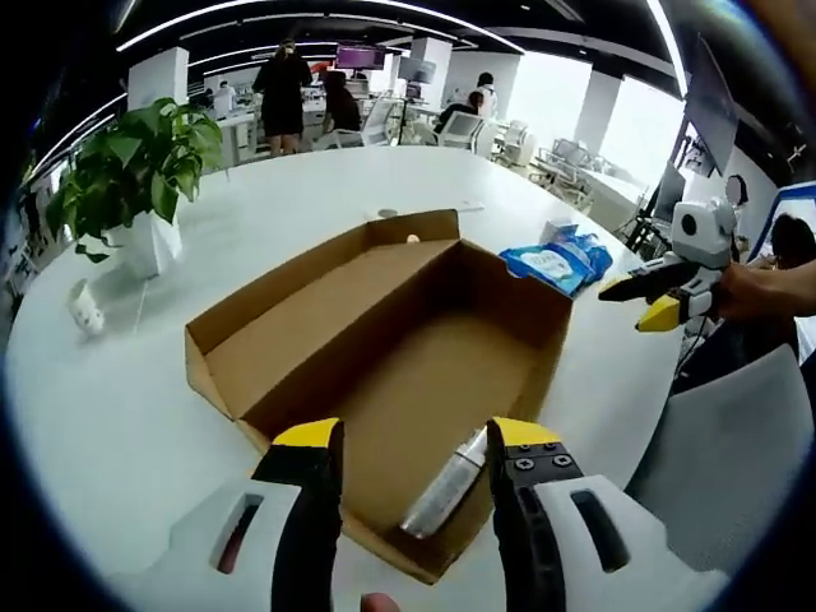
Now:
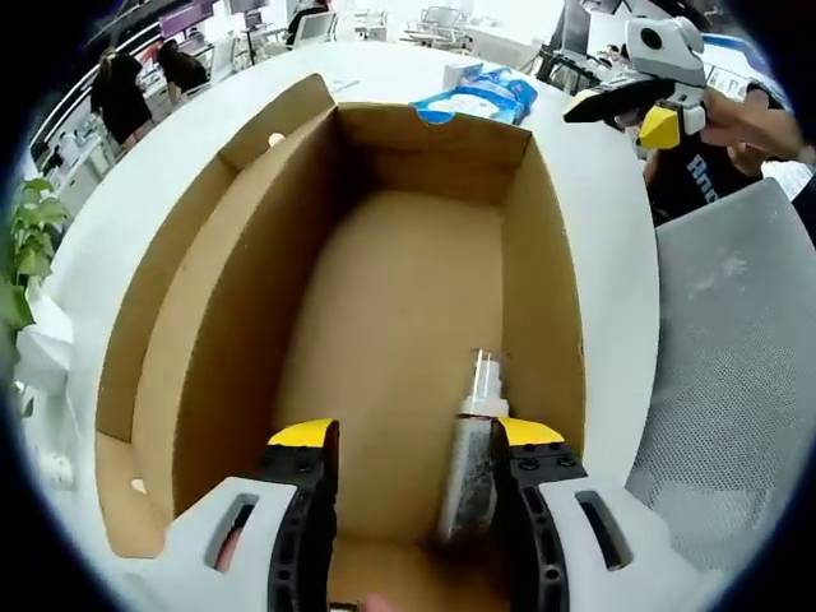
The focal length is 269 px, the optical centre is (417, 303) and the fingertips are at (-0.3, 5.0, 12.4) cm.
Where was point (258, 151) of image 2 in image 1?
[396, 239]
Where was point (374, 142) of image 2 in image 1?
[475, 269]
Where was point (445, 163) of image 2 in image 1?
[513, 305]
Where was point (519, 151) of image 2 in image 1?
[561, 314]
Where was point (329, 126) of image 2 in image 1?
[449, 254]
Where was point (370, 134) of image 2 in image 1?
[474, 264]
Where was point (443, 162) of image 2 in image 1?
[512, 303]
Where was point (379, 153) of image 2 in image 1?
[474, 282]
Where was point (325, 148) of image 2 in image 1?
[440, 268]
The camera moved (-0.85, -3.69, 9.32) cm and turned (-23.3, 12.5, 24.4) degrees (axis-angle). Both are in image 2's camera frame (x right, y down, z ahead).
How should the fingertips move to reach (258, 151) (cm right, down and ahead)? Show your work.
In image 1: (396, 239)
Lens distortion: too large to triangulate
Estimated depth: about 19.7 cm
Right of the camera: about -15.6 cm
Down from the camera: about -14.8 cm
From the fingertips = (right, down, depth) - fingertips = (-15.6, -14.8, 19.7) - (-0.3, 5.0, 12.4) = (-15.3, -19.8, 7.3) cm
Is that point where the fingertips would close? no
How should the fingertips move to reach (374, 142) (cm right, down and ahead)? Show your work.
In image 1: (475, 269)
Lens distortion: too large to triangulate
Estimated depth: about 18.5 cm
Right of the camera: about -3.5 cm
Down from the camera: about -12.8 cm
From the fingertips = (right, down, depth) - fingertips = (-3.5, -12.8, 18.5) - (-0.3, 5.0, 12.4) = (-3.2, -17.8, 6.1) cm
Is that point where the fingertips would close? no
